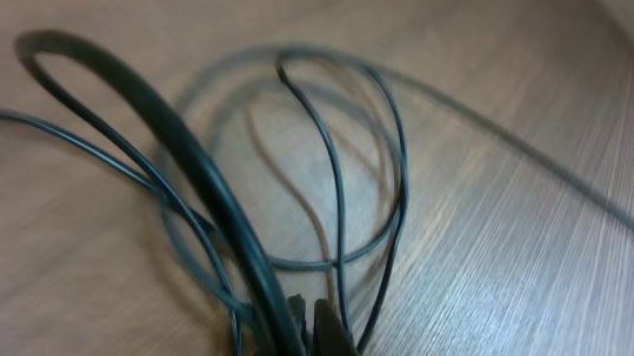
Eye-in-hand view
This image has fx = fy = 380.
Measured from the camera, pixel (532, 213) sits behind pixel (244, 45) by 7.0 centimetres.
